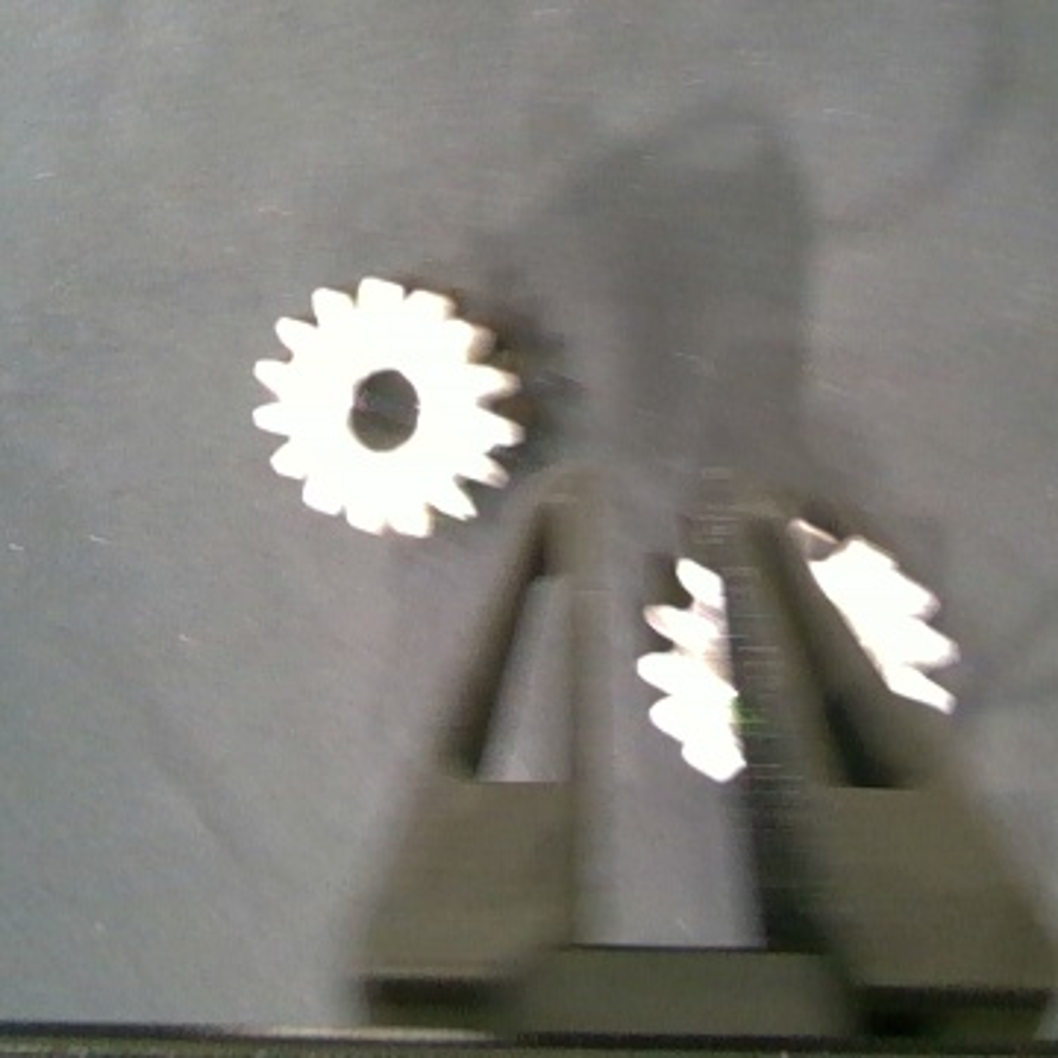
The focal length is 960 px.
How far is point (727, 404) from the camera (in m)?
0.184
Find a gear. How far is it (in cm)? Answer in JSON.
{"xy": [383, 386], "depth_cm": 17.4}
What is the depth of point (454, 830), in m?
0.076
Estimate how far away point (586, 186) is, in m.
0.174
